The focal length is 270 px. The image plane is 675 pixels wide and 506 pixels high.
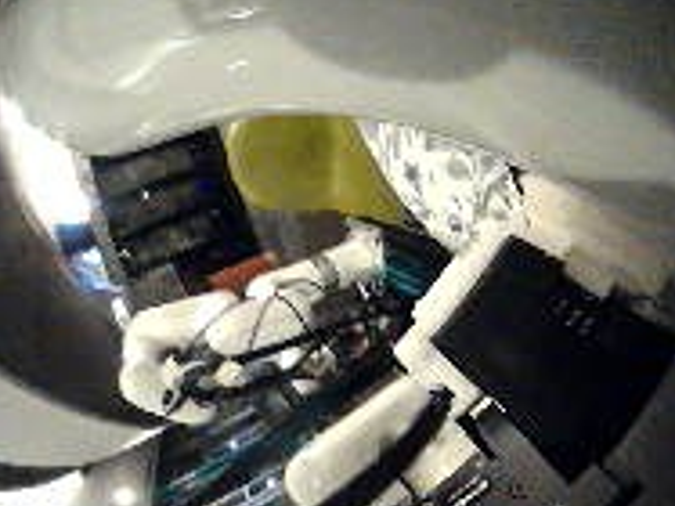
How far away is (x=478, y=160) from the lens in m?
0.349

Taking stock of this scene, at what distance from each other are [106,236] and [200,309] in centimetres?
314.7

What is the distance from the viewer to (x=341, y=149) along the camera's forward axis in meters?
1.116

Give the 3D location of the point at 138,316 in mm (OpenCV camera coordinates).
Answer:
(-383, 111, 447)

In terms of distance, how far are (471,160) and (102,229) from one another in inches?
139.71

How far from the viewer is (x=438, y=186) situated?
418 mm

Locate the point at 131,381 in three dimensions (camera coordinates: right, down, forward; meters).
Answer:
(-0.330, 0.194, 0.340)

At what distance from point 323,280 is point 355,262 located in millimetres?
95

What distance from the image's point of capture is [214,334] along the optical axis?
0.432m

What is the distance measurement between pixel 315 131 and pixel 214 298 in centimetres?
83.0

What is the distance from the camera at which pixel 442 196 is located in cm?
42.0

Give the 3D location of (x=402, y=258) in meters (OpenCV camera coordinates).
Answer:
(0.152, 0.011, 0.637)

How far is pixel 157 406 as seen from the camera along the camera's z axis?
0.345 m

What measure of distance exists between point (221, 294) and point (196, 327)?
0.078 metres

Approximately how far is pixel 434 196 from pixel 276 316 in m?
0.346

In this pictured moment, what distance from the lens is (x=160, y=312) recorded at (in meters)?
0.456

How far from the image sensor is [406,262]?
63.2 centimetres

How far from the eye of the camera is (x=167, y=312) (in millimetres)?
458
